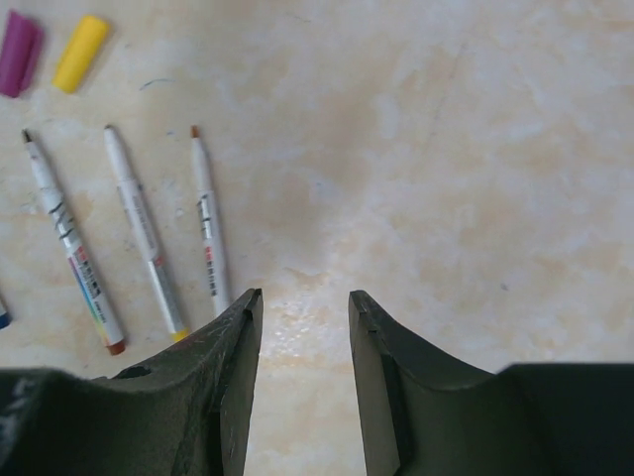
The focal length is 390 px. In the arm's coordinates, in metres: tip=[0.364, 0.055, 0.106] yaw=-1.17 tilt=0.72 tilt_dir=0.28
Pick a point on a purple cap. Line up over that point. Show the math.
Purple cap: pixel (20, 52)
Spot straight below the gripper: (293, 250)
Error right in the picture ≈ -0.139 m
Error up in the picture ≈ 0.107 m
Picture right, in the arm's axes = (cos(yaw), sin(yaw)) = (cos(-1.17), sin(-1.17)) = (0.390, -0.921)
Picture up, in the arm's axes = (-sin(yaw), cos(yaw)) = (0.921, 0.390)
Move = error right · picture right + error up · picture up = -0.139 · (0.390, -0.921) + 0.107 · (0.921, 0.390) = (0.044, 0.170) m
Goal = tip + move = (0.364, 0.055) + (0.044, 0.170) = (0.408, 0.225) m
Length of the move = √(0.044² + 0.170²) = 0.176 m
Lined up already (within 0.02 m)? 0.176 ≥ 0.02, so no
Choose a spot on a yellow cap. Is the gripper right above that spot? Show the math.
Yellow cap: pixel (81, 50)
Spot straight below the gripper: (293, 250)
Error right in the picture ≈ -0.109 m
Error up in the picture ≈ 0.108 m
Picture right, in the arm's axes = (cos(yaw), sin(yaw)) = (cos(-1.17), sin(-1.17)) = (0.390, -0.921)
Picture up, in the arm's axes = (-sin(yaw), cos(yaw)) = (0.921, 0.390)
Move = error right · picture right + error up · picture up = -0.109 · (0.390, -0.921) + 0.108 · (0.921, 0.390) = (0.057, 0.143) m
Goal = tip + move = (0.364, 0.055) + (0.057, 0.143) = (0.421, 0.198) m
Length of the move = √(0.057² + 0.143²) = 0.154 m
Lined up (within 0.02 m)? 0.154 ≥ 0.02, so no
